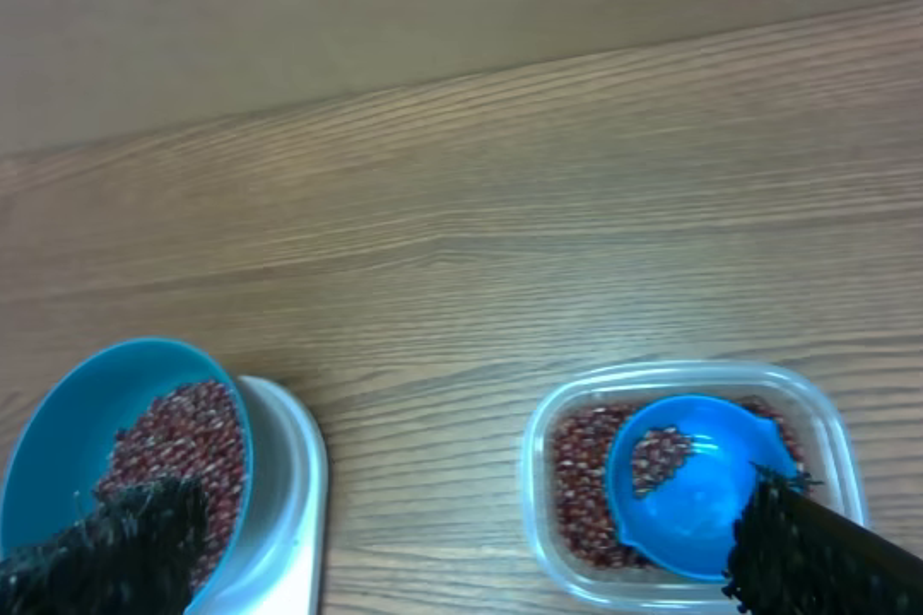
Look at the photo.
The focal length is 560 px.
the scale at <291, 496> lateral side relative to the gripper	Left
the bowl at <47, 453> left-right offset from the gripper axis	Left by 27.3 cm
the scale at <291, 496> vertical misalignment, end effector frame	Down by 18.5 cm
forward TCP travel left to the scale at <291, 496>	19.6 cm
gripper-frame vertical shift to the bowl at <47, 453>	Down by 15.8 cm
